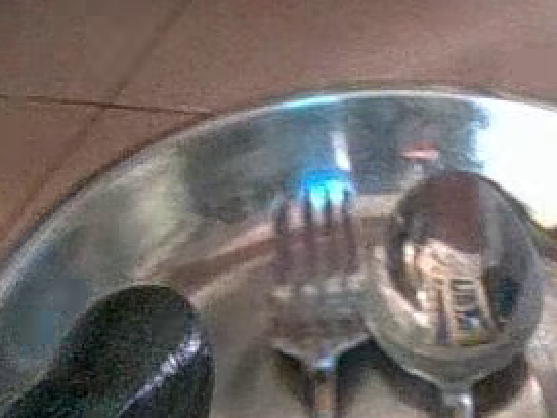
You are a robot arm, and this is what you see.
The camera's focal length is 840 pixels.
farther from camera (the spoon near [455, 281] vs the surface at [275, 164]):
the surface at [275, 164]
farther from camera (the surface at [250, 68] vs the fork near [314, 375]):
the surface at [250, 68]
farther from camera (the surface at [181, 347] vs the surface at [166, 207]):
the surface at [166, 207]
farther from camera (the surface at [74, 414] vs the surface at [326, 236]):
the surface at [326, 236]
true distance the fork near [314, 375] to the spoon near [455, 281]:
3.6 cm
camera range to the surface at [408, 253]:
17.5 cm
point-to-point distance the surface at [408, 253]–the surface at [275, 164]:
4.8 cm
